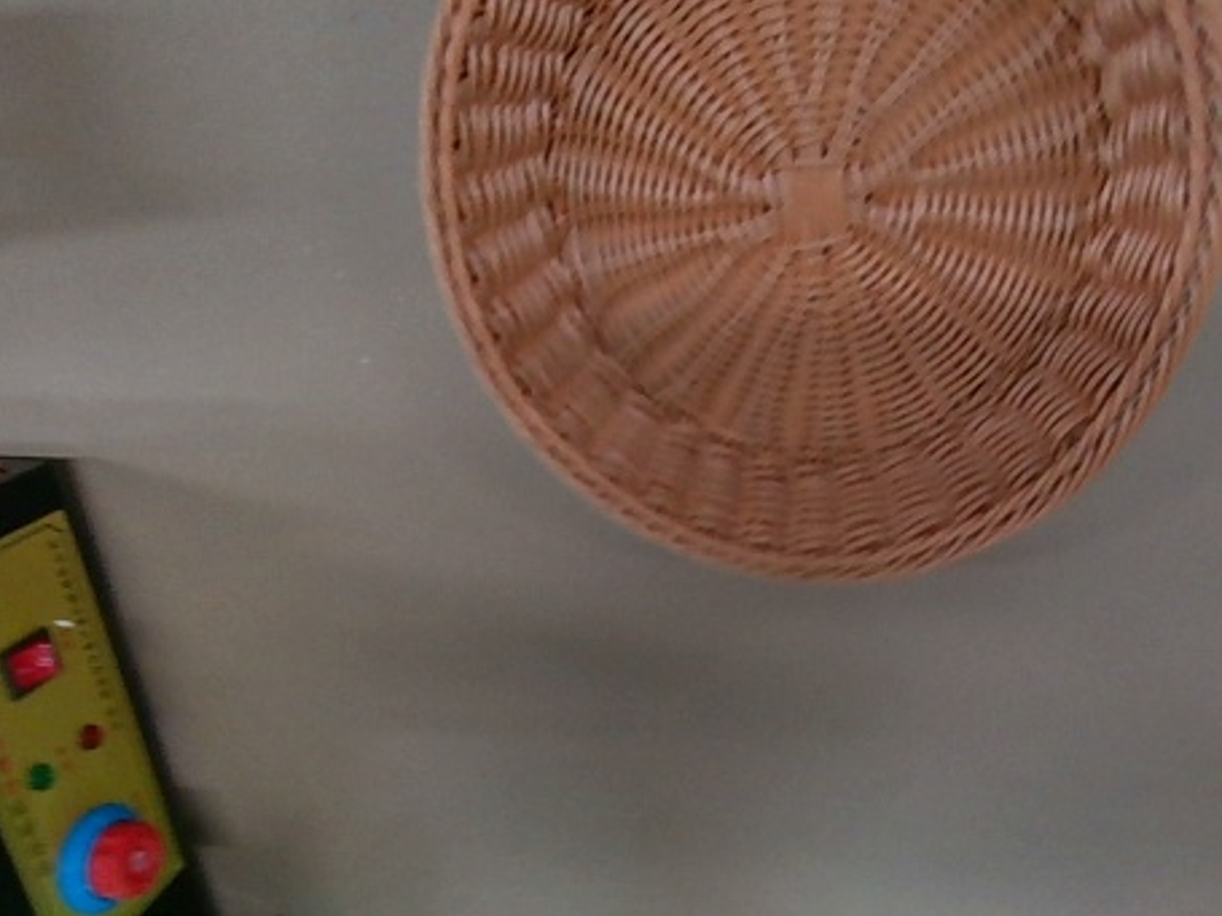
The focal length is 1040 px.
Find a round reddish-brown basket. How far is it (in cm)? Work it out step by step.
Pixel: (831, 251)
Opposite edges: (439, 265), (1217, 265)
Apparent span = 1217 − 439 = 778 px
Physical span ≈ 28.6 cm
Depth = focal length × physical span / apparent span = 1040 × 28.6 / 778 = 38.2 cm
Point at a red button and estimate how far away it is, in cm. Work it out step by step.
Pixel: (127, 855)
Opposite edges: (124, 823), (124, 898)
Apparent span = 898 − 823 = 75 px
Physical span ≈ 4.0 cm
Depth = focal length × physical span / apparent span = 1040 × 4.0 / 75 = 55.5 cm
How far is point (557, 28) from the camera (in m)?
0.387
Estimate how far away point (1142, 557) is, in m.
0.476
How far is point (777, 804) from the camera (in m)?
0.567
